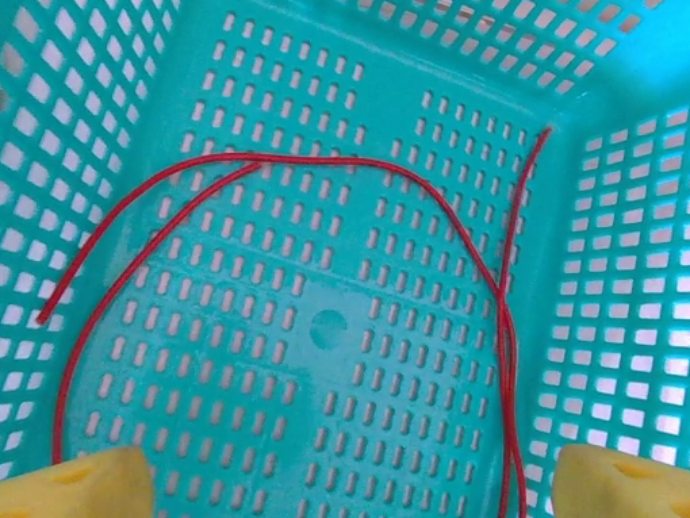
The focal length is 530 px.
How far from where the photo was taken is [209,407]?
0.215m

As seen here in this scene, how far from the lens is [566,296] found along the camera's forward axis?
245mm

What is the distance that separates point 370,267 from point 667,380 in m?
0.124

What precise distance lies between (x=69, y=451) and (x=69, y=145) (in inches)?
4.51

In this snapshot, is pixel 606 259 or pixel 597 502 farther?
pixel 606 259

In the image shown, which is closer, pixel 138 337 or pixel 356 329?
pixel 138 337

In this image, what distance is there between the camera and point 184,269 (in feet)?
0.722

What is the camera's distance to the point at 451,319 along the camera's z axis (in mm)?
247

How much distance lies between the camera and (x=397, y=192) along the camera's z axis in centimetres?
24.9

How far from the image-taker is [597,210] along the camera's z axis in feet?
0.810

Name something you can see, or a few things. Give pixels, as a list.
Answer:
- thin red cable (315, 160)

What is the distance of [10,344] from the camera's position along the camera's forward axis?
6.52 inches

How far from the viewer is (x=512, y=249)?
261 mm

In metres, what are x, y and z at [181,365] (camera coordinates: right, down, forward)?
(-0.067, 0.044, 0.216)

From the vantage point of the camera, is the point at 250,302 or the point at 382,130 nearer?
the point at 250,302

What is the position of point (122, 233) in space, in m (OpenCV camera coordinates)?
(-0.090, -0.010, 0.214)

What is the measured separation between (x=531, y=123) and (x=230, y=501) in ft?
0.745

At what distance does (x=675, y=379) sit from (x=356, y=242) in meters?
0.135
